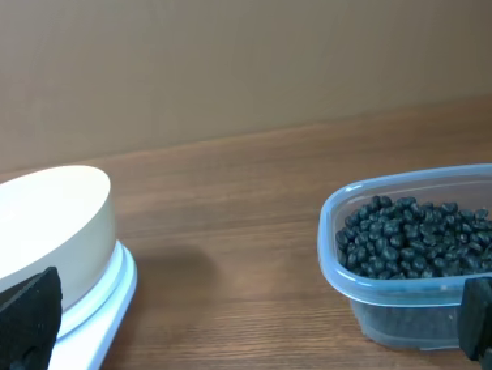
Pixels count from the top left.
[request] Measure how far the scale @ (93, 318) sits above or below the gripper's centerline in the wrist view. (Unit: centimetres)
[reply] 18.8 centimeters down
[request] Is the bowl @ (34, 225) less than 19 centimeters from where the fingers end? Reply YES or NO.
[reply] NO
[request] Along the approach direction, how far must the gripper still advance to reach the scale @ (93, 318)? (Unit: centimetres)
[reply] Approx. 16.5 centimeters
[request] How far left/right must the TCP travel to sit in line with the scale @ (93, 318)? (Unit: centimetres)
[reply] 13.5 centimeters left
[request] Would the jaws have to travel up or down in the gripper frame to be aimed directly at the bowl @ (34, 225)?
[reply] Down
